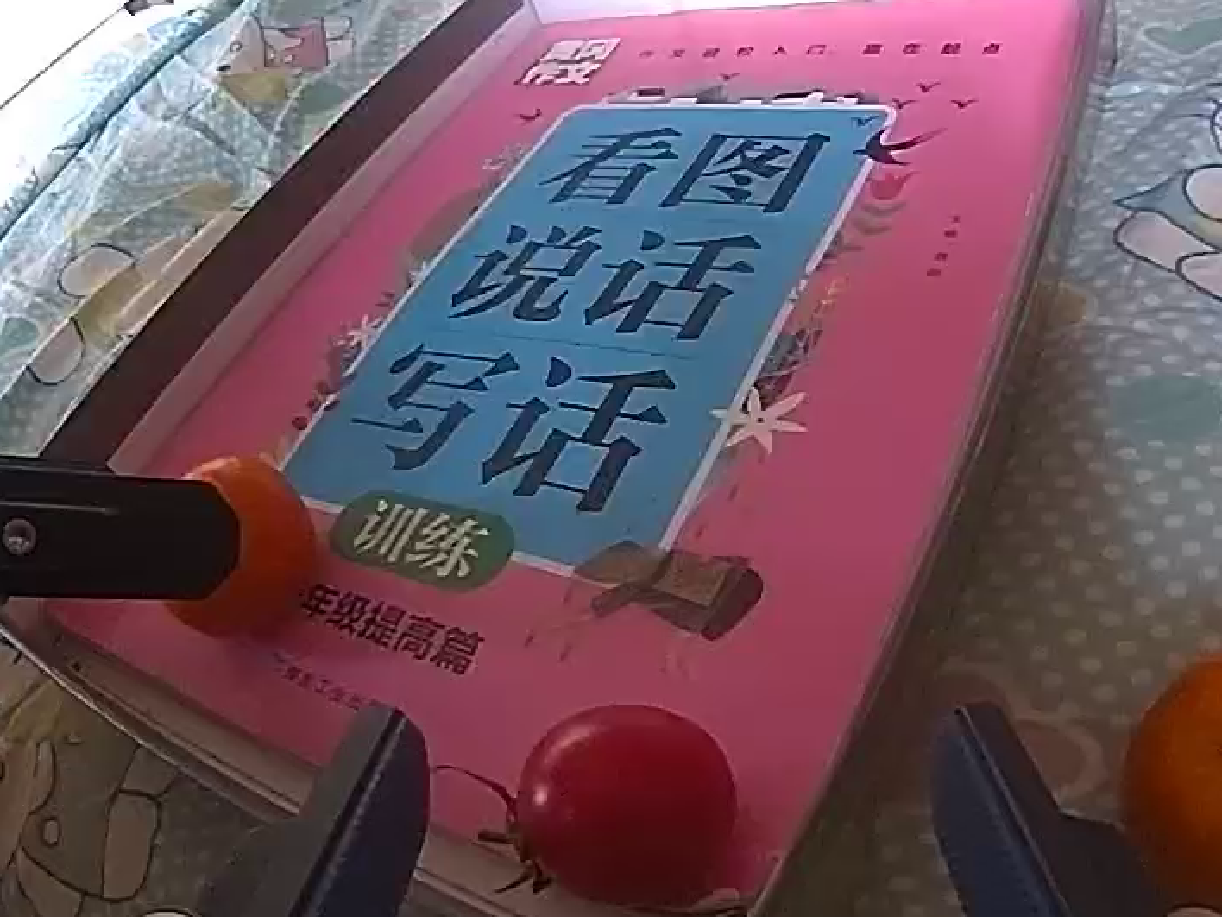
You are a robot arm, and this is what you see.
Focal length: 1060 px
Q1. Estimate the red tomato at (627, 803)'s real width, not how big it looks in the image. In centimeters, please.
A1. 3 centimeters

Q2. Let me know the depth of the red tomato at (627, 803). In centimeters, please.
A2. 15 centimeters

